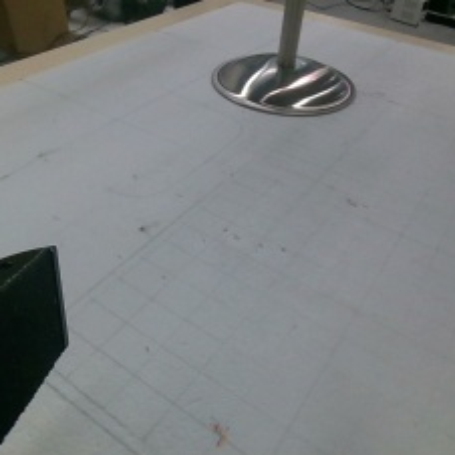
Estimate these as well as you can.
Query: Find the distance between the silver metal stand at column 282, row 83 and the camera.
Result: approximately 435 millimetres
